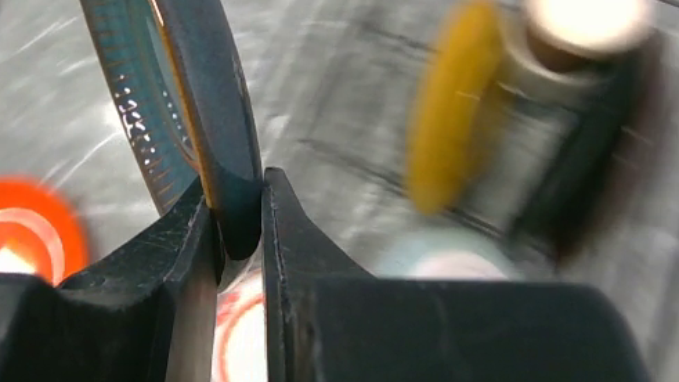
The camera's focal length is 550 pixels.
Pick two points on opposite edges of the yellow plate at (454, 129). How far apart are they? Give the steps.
Actual span ≈ 14.2 cm
Edge pixels: (428, 214), (492, 0)
Apparent span = √((492 − 428)² + (214 − 0)²) = 223 px
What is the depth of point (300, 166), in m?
0.437
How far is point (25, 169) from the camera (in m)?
0.462
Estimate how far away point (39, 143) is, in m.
0.468
